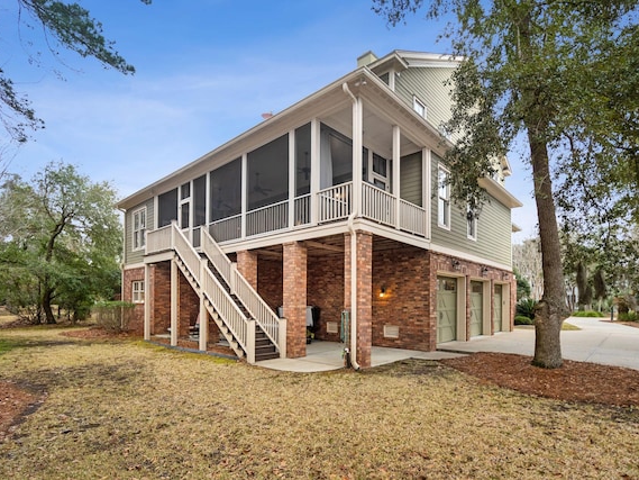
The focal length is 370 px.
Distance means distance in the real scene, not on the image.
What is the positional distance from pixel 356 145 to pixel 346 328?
13.2 feet

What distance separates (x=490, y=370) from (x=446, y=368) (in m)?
0.89

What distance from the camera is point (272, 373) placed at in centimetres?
749

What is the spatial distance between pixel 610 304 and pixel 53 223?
139ft

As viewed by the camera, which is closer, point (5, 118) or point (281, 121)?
point (5, 118)

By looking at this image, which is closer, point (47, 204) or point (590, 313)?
point (47, 204)

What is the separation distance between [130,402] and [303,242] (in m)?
5.05

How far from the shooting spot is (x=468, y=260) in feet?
42.2

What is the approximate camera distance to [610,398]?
5696mm

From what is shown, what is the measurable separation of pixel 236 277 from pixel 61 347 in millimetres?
6261

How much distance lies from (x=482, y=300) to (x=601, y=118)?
35.0 ft

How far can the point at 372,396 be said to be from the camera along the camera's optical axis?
582 cm

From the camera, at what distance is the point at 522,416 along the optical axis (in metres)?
4.93

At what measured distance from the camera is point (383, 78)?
37.7 ft

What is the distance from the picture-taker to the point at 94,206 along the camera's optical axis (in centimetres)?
2089

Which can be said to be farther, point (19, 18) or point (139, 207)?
point (139, 207)

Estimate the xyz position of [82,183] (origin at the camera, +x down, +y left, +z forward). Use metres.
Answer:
(-3.05, 12.88, 20.15)

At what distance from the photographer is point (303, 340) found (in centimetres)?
934

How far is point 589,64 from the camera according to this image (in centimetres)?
559

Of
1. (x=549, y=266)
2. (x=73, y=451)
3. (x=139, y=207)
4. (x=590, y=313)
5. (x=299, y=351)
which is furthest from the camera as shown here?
(x=590, y=313)

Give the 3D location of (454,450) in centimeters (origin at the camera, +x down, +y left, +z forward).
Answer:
(220, -141, 382)

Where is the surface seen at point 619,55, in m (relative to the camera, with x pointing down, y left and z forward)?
(-2.74, -4.47, 5.38)

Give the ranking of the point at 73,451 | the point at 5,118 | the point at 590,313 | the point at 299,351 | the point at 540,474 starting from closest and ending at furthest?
the point at 540,474, the point at 73,451, the point at 5,118, the point at 299,351, the point at 590,313
